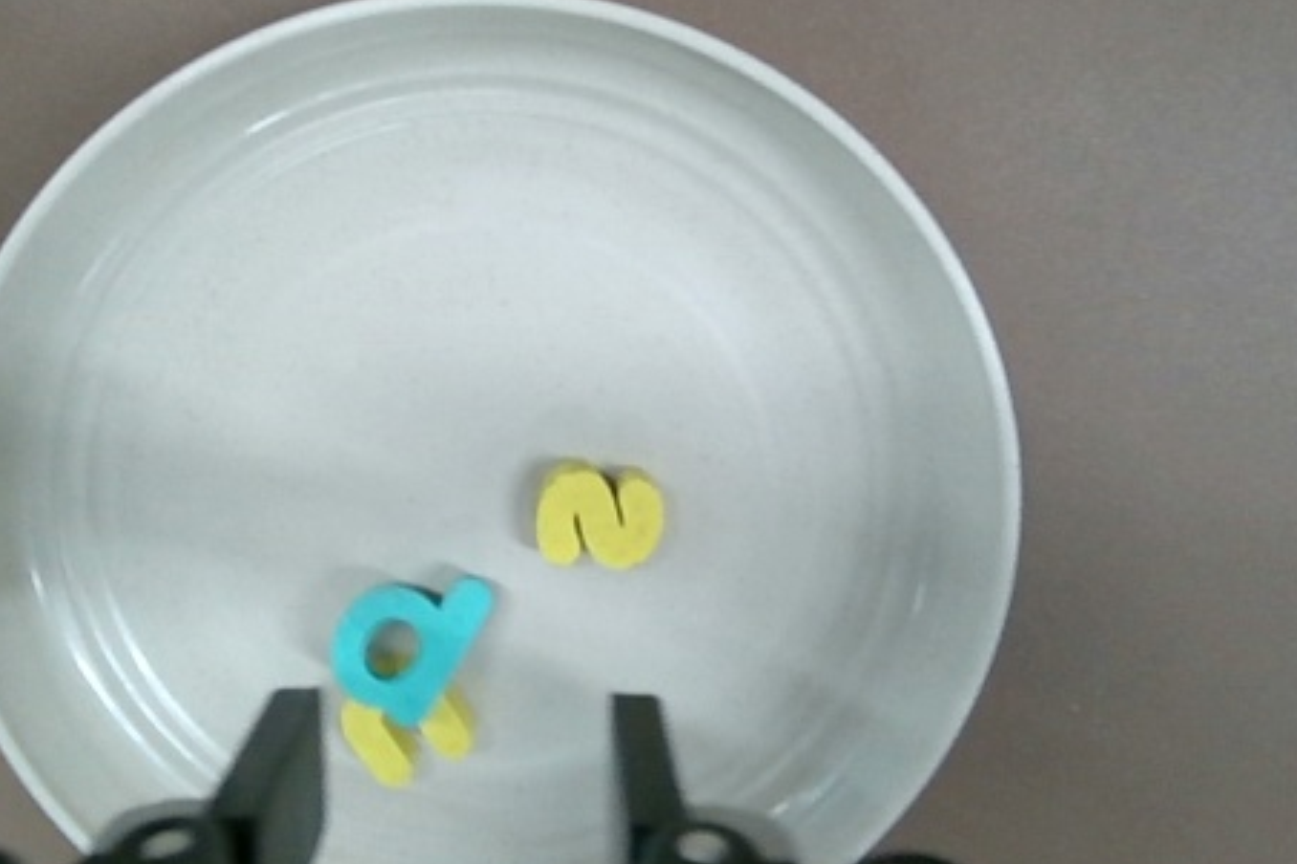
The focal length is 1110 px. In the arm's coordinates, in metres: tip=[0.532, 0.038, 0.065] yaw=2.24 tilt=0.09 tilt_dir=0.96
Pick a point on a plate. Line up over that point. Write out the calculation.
Plate: at (426, 248)
Where the gripper would land: (478, 592)
Offset right in the picture ≈ -0.009 m
Offset up in the picture ≈ 0.069 m
Picture right, in the arm's axes = (cos(yaw), sin(yaw)) = (cos(2.24), sin(2.24)) = (-0.620, 0.784)
Picture up, in the arm's axes = (-sin(yaw), cos(yaw)) = (-0.784, -0.620)
Move = offset right * picture right + offset up * picture up = -0.009 * (-0.620, 0.784) + 0.069 * (-0.784, -0.620) = (-0.049, -0.050) m
Goal = tip + move = (0.532, 0.038) + (-0.049, -0.050) = (0.483, -0.012) m
Length of the move = sqrt((-0.049)^2 + (-0.050)^2) = 0.070 m
Lined up before moving (within 0.02 m)? 0.070 >= 0.02, so no
